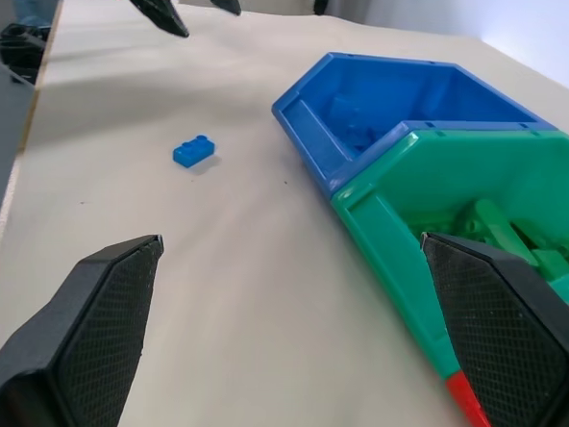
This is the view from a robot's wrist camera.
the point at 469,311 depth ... 0.080 meters
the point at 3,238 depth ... 0.198 meters
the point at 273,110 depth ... 0.311 meters
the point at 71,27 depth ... 0.433 meters
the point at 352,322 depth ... 0.207 meters
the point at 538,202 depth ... 0.280 meters
